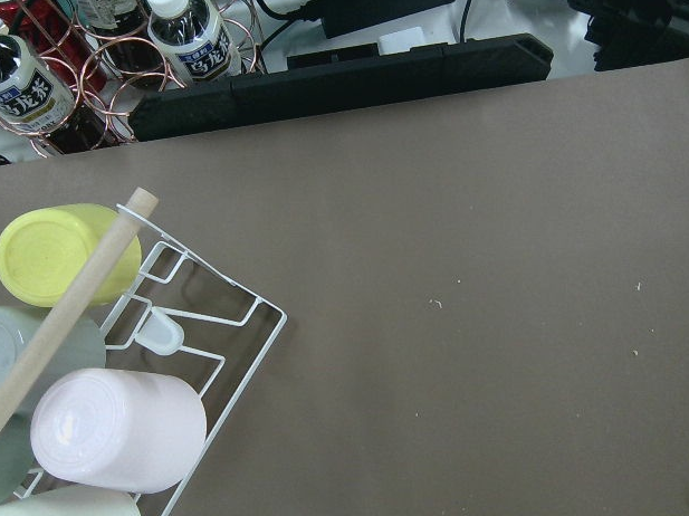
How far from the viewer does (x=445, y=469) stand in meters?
0.403

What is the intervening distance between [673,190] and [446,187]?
0.197 metres

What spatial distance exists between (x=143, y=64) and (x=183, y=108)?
15.4cm

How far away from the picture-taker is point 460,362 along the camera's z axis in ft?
1.390

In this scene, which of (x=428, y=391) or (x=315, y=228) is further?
(x=315, y=228)

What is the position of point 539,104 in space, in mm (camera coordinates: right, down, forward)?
(181, -142, 482)

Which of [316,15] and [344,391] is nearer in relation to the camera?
[344,391]

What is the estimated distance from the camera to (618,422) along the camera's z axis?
0.404m

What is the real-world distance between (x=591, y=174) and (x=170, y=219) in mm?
380

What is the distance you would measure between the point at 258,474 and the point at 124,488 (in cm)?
12.9

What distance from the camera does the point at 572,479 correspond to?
1.296 ft

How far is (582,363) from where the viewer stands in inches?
16.44

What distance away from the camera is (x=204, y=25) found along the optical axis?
0.434 m

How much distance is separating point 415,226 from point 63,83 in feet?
1.183

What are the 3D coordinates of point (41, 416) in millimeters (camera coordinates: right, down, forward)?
(-161, 84, 275)

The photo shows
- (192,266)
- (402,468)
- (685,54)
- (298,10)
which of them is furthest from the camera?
(298,10)

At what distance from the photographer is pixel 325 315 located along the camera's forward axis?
0.441m

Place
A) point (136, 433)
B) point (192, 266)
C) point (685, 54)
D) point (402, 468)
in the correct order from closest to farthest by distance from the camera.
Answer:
point (136, 433) → point (402, 468) → point (192, 266) → point (685, 54)

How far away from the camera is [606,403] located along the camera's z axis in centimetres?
40.8

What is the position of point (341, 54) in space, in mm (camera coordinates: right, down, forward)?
(-4, -221, 565)

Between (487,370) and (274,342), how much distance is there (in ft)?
0.581

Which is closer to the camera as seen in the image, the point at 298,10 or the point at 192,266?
the point at 192,266

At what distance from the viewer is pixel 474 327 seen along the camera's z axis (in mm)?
431
